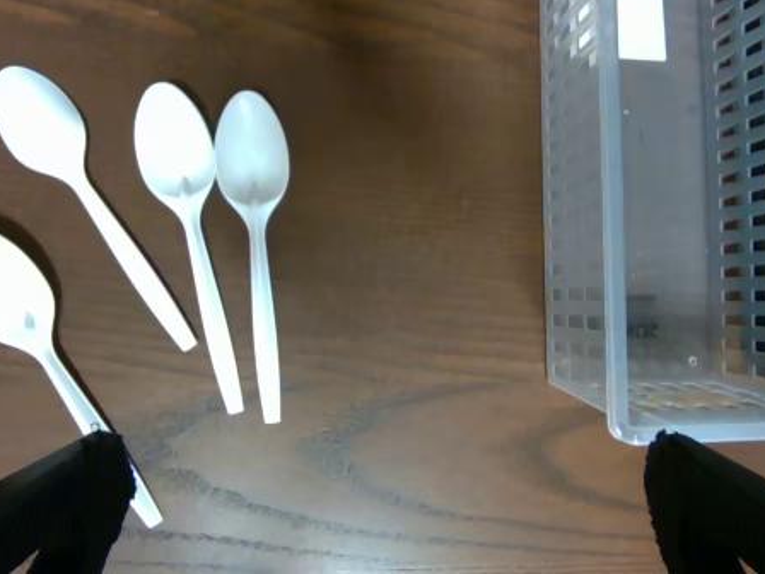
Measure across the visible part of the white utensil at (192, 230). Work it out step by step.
Real span ≈ 17.4 cm
Opposite edges: (159, 82), (233, 413)
Apparent span = √((233 - 159)² + (413 - 82)²) = 339 px
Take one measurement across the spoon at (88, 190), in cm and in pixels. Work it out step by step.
Real span ≈ 15.3 cm
Opposite edges: (0, 72), (184, 317)
Apparent span = √((184 - 0)² + (317 - 72)²) = 306 px
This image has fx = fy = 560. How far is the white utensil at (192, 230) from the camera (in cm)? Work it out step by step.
Depth = focal length × real span / apparent span = 560 × 17.4 / 339 = 28.7 cm
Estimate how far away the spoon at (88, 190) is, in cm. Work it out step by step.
Depth = focal length × real span / apparent span = 560 × 15.3 / 306 = 28.0 cm
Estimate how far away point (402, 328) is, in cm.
30.1
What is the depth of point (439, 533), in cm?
29.7
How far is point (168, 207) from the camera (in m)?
0.286
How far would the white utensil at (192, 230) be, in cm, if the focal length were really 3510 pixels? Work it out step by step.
Depth = focal length × real span / apparent span = 3510 × 17.4 / 339 = 180.2 cm
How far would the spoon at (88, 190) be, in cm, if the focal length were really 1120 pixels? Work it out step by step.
Depth = focal length × real span / apparent span = 1120 × 15.3 / 306 = 56.0 cm
